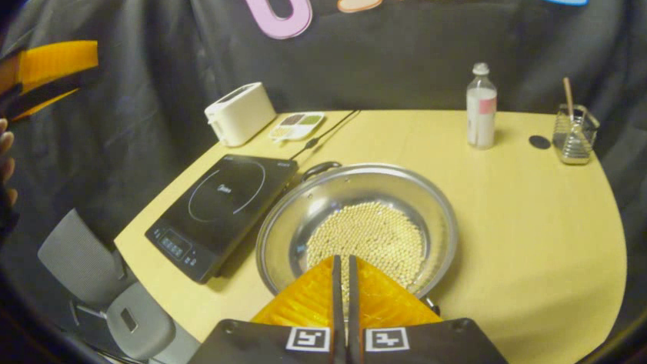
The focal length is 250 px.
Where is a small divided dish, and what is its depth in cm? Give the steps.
Position in the image: (296, 122)
Endpoints: (269, 133), (323, 121)
Size in pixels = √((323 - 269)² + (133 - 121)²) = 55 px
Actual size ≈ 16.4 cm
Depth = focal length × actual size / size in pixels = 250 × 16.4 / 55 = 74.5 cm
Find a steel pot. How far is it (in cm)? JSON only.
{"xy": [313, 225], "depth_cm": 37.7}
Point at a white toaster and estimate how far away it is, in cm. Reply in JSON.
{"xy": [238, 111], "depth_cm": 69.6}
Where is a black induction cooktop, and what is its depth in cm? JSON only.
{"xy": [221, 202], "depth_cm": 42.1}
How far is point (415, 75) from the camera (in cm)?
61.4
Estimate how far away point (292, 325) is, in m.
0.07
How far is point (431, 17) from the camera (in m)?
0.49
